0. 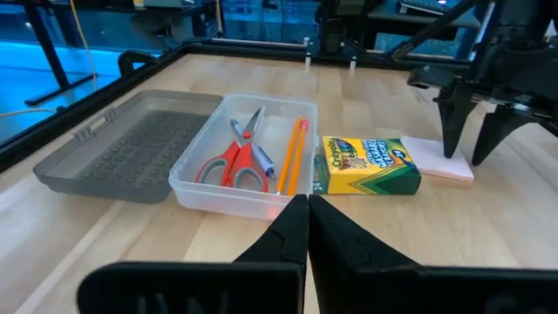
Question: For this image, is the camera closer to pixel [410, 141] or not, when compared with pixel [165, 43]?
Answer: yes

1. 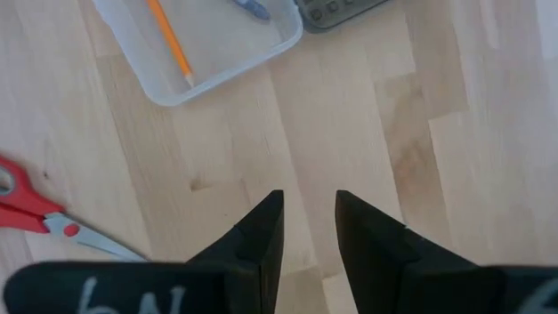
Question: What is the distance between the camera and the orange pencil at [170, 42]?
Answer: The orange pencil at [170, 42] sits about 0.249 m away.

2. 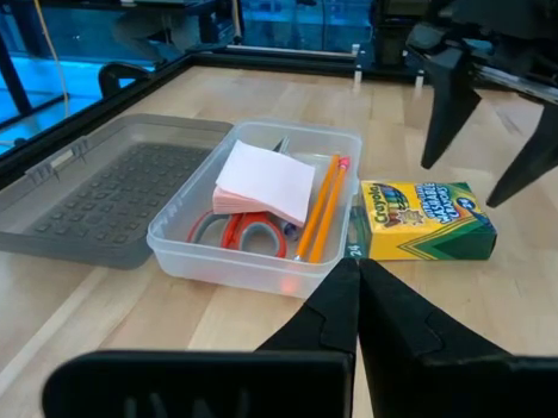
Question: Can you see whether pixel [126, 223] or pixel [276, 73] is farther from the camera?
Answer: Pixel [276, 73], it's more distant.

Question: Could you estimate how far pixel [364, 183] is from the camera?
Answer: About 0.339 m from the camera.

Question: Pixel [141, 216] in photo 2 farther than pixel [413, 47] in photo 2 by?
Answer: The gap is 0.049 m.

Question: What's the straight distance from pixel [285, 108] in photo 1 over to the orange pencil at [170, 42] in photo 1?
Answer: Around 0.115 m.

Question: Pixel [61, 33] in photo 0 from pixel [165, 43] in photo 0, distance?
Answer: They're about 1.362 m apart.

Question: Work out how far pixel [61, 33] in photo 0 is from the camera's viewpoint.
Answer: 3.166 m, roughly.

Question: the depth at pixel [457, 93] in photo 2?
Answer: Estimated at 0.282 m.

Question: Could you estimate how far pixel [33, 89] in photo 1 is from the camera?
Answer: About 0.237 m.

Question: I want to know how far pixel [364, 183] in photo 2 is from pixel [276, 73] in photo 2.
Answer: Around 0.454 m.

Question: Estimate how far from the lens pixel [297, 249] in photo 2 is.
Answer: Approximately 0.290 m.

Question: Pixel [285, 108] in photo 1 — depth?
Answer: 0.264 m or so.

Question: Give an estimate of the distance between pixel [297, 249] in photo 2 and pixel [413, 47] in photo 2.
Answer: Somewhere around 0.185 m.

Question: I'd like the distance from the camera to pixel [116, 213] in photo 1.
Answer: Around 0.246 m.

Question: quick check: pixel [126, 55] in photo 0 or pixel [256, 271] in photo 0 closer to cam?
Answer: Looks like pixel [256, 271] in photo 0.

